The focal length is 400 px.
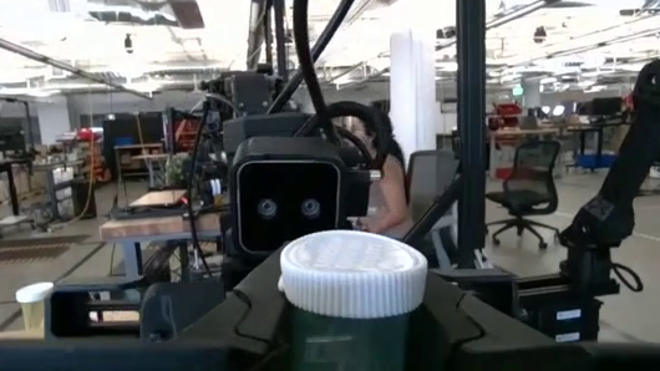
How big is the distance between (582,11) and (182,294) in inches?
249.17

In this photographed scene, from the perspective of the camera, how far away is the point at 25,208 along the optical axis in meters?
4.727

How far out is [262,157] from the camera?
0.152 meters

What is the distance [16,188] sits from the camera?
473.4 cm

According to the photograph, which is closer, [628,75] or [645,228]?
[645,228]

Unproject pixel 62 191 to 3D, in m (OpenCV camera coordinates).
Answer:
(-3.384, 0.071, 4.873)

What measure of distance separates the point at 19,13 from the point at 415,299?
5.822m

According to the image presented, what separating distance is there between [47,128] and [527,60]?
20.774 feet

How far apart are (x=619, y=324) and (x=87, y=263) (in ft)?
12.618

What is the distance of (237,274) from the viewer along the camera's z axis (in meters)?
0.169

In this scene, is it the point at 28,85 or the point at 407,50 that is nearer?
the point at 407,50

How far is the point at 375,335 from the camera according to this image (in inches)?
2.78

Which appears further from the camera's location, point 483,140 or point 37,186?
point 37,186

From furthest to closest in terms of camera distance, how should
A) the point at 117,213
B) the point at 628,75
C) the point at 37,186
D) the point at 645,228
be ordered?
the point at 628,75, the point at 37,186, the point at 645,228, the point at 117,213

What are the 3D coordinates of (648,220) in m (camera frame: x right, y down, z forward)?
(3.216, 0.362, 4.245)

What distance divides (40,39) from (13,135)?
4.165 feet

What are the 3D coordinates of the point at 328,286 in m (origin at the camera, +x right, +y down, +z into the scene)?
(0.000, 0.018, 0.070)

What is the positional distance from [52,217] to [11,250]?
39.56 inches

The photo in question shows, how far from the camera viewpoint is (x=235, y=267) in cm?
16.7

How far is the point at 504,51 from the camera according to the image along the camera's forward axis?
530.4 cm

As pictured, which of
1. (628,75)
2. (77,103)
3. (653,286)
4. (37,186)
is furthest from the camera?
(628,75)

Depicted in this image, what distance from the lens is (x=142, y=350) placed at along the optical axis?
34mm

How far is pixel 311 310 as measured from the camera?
2.78 inches
